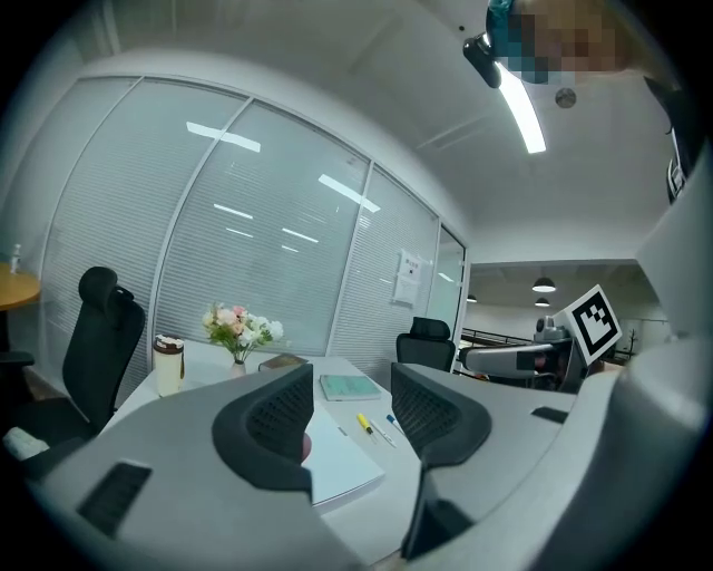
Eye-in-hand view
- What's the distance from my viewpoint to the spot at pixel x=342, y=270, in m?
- approx. 1.24 m
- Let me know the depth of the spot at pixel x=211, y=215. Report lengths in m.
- approx. 0.75 m
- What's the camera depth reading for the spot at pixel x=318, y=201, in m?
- approx. 1.11 m
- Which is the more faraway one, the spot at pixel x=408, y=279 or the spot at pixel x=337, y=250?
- the spot at pixel x=408, y=279
